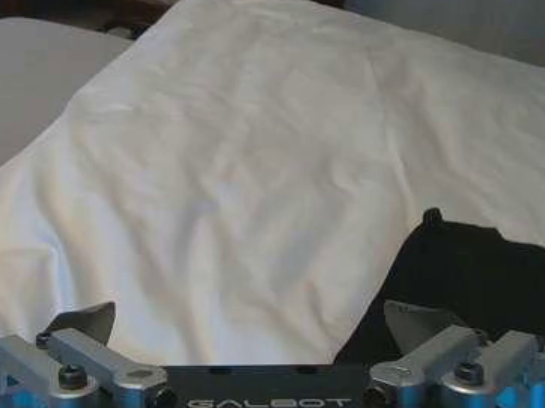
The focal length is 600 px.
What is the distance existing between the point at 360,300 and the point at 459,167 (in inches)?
14.34

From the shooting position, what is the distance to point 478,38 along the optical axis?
3.44 meters

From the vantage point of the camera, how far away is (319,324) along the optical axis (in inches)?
17.30

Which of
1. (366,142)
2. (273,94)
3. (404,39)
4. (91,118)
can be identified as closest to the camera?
(91,118)

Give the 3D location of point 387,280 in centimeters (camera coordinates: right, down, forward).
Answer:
(9.1, 6.1, 48.8)

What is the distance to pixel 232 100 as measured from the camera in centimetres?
79.8

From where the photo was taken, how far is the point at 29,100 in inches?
41.64

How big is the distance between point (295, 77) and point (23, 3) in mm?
961

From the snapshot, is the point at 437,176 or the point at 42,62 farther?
the point at 42,62

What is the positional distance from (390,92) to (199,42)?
1.104 feet

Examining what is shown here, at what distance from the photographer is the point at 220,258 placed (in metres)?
0.48

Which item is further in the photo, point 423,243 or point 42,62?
point 42,62

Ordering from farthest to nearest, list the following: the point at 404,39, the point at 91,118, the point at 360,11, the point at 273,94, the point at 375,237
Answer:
the point at 360,11 → the point at 404,39 → the point at 273,94 → the point at 91,118 → the point at 375,237

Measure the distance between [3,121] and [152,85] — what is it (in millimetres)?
340

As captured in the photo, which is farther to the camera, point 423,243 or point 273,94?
point 273,94

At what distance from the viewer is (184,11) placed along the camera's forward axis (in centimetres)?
121.8

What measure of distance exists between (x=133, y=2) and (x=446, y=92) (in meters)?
0.89

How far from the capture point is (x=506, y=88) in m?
1.19

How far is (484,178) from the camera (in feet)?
2.51

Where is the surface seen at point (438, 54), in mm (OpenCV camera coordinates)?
(359, -325, 1310)

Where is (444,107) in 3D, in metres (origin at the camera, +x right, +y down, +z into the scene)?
(0.278, -0.157, 0.982)

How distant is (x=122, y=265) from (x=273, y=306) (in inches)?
4.61

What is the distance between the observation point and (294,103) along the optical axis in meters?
0.84
